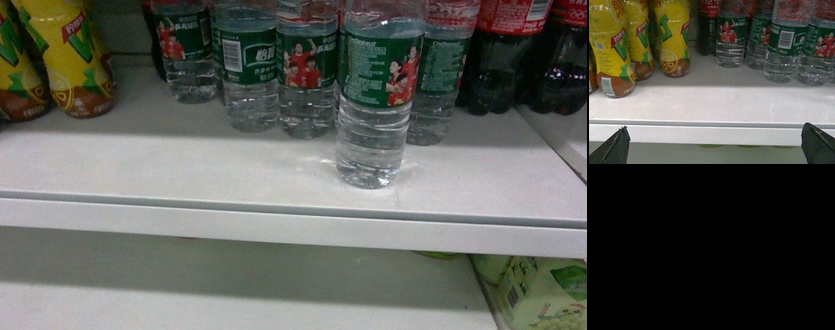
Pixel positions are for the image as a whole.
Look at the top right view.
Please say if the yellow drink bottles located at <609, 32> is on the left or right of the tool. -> Left.
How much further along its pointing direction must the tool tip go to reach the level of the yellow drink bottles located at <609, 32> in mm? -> About 241 millimetres.
